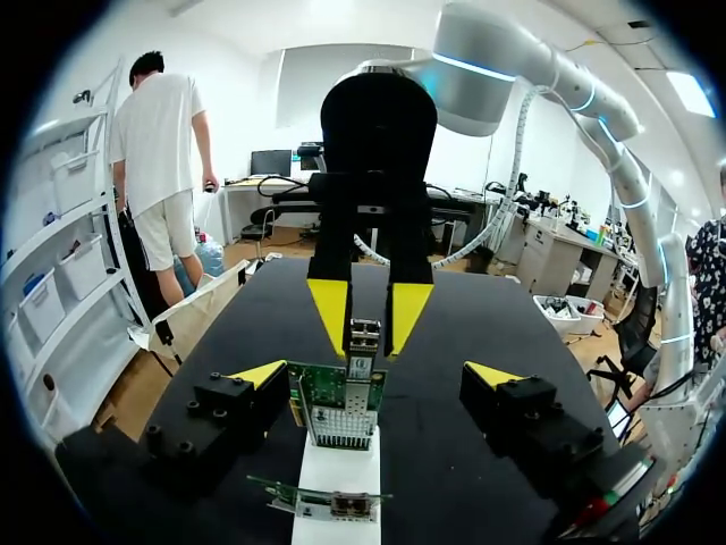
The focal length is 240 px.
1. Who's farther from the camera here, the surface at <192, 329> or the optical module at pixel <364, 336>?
the surface at <192, 329>
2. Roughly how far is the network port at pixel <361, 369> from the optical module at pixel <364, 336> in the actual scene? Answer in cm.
approx. 2 cm
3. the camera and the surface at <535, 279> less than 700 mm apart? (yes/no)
no
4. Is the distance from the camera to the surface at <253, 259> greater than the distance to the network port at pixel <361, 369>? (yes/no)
yes
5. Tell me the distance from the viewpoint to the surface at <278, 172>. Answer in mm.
approx. 2636 mm
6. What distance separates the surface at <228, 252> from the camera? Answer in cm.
approx. 233 cm
